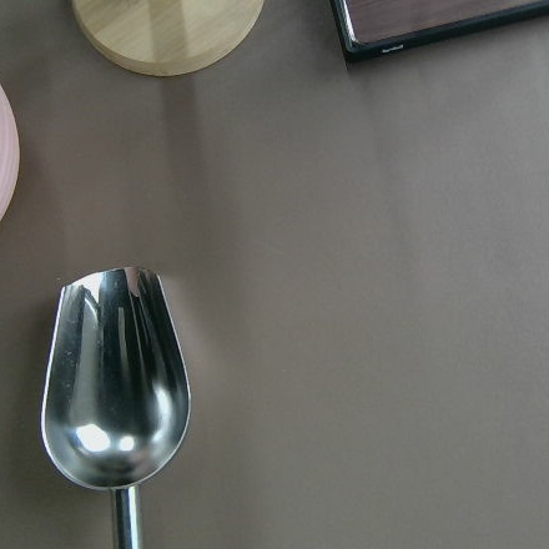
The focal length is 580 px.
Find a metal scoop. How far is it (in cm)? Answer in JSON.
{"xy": [115, 403], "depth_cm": 39.0}
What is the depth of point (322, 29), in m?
0.437
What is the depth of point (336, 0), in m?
0.426
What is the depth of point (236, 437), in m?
0.402
